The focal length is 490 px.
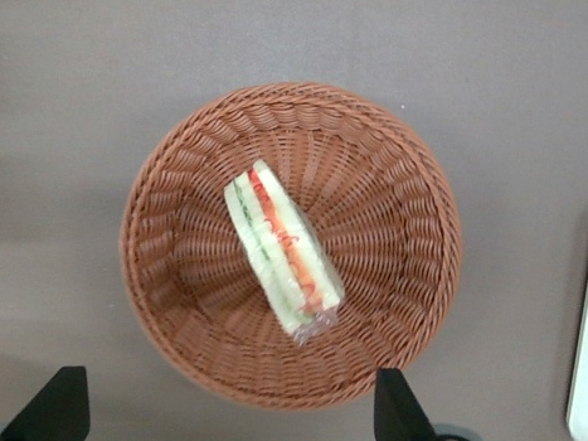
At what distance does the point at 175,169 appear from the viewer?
421mm

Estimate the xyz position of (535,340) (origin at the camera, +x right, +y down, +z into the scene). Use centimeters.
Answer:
(24.2, 12.1, 50.0)

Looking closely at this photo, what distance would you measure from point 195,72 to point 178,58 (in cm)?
2.0

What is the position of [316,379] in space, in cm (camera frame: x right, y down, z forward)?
(2.1, 15.1, 46.6)

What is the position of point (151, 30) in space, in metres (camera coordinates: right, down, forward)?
(-0.128, -0.171, 0.432)

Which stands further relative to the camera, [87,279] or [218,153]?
[87,279]

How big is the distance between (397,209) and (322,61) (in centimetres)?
15.2

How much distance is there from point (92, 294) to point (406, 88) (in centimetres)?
36.3

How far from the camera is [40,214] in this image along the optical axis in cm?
46.5

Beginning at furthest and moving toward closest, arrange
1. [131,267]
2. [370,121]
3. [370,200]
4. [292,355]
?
[292,355], [370,200], [131,267], [370,121]

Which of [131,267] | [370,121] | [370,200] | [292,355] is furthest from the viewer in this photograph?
[292,355]

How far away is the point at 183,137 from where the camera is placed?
0.393 m

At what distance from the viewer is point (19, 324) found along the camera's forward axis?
48.8cm

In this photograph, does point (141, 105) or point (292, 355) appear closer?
point (141, 105)

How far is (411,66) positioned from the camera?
0.443 m

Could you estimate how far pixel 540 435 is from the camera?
20.57 inches

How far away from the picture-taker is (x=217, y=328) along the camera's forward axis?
18.83 inches

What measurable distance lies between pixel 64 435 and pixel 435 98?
1.341 feet

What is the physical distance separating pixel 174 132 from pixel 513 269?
345 millimetres

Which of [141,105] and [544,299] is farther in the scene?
[544,299]

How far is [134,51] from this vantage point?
0.435m

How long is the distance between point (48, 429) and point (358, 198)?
0.359 m

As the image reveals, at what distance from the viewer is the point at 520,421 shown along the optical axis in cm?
51.9
